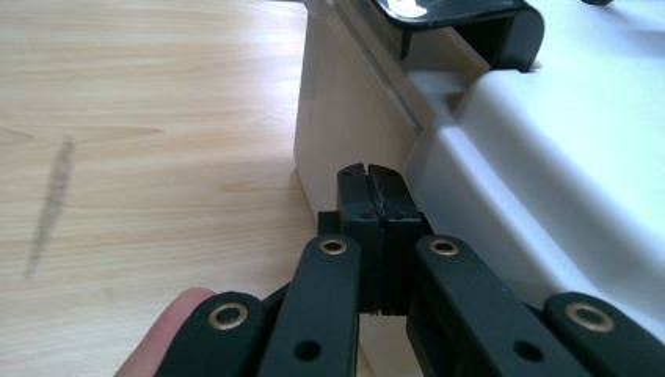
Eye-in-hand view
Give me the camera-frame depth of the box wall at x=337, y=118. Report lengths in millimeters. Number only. 156
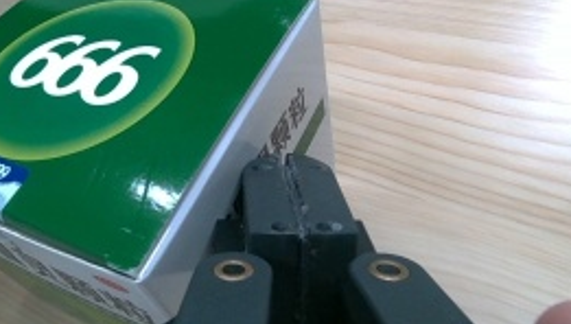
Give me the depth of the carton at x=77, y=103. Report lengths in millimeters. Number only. 89
